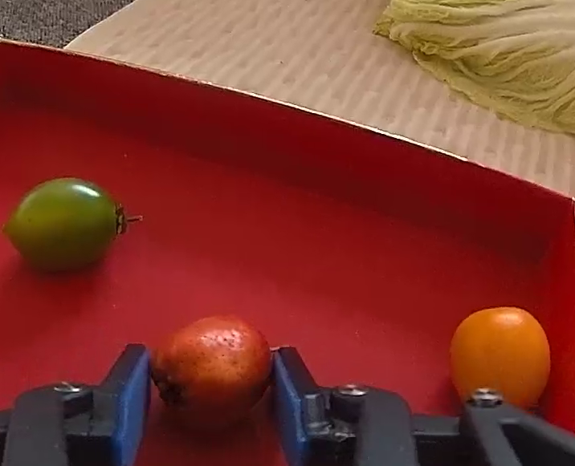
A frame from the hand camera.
Question: What distance separates the point at (x=406, y=104) from the point at (x=88, y=300)?
A: 17 centimeters B: 8 centimeters
Answer: A: 17 centimeters

Question: What distance separates the point at (x=210, y=283) from the point at (x=477, y=243)?
A: 17 centimeters B: 10 centimeters
Answer: B: 10 centimeters

Question: What distance separates the point at (x=109, y=335) from the point at (x=392, y=111)?
A: 8 centimeters B: 35 centimeters C: 16 centimeters
Answer: C: 16 centimeters

Question: The point at (x=477, y=243) and the point at (x=406, y=104): how much farther off is the second one?
A: 3 centimeters B: 2 centimeters C: 6 centimeters
Answer: C: 6 centimeters

